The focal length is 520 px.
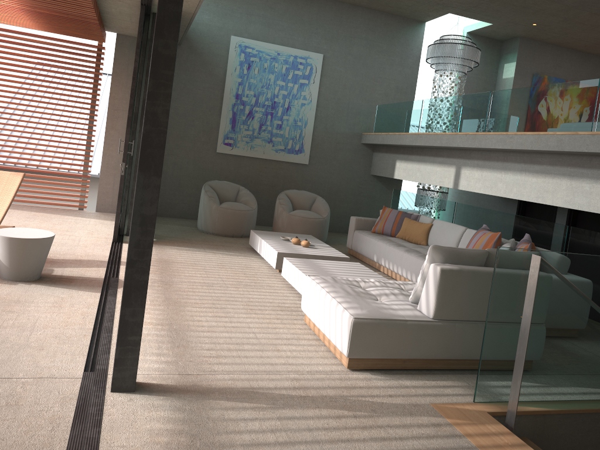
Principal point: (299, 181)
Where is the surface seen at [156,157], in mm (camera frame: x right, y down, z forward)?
(-743, -122, 2673)

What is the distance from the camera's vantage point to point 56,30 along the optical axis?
788cm

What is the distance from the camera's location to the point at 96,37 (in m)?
8.06

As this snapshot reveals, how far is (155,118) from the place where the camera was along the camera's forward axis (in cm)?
265

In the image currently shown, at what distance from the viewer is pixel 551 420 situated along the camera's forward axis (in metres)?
3.25

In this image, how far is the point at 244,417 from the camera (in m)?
2.64

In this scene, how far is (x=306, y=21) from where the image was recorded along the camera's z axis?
9433mm

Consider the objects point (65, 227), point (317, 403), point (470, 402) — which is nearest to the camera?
point (317, 403)

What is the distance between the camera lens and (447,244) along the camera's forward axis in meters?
6.57

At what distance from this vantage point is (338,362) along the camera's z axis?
3525 millimetres

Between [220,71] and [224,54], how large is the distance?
0.31 m

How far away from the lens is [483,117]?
6.87m

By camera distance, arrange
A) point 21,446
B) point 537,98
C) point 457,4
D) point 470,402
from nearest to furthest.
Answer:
point 21,446 < point 470,402 < point 537,98 < point 457,4

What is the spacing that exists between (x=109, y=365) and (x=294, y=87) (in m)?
7.09

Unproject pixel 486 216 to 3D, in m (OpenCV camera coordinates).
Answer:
(2.69, 0.50, 7.47)

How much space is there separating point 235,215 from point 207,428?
5421 millimetres

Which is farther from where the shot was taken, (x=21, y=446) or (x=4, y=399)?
(x=4, y=399)

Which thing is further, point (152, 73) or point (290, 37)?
point (290, 37)

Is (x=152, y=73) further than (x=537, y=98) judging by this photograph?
No

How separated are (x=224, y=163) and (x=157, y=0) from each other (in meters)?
3.59

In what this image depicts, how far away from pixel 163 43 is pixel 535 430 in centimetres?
317

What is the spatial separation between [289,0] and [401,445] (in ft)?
26.8

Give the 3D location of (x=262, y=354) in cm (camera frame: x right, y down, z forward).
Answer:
(-25, 117, 350)
